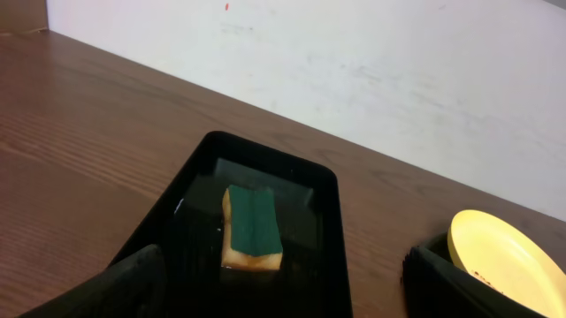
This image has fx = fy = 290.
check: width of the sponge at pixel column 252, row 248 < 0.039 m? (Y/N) N
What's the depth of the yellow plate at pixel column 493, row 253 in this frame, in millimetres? Approx. 413 mm
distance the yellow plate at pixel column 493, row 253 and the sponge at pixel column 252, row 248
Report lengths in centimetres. Approx. 36.8 cm
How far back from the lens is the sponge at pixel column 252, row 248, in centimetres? Approx. 26.9 cm
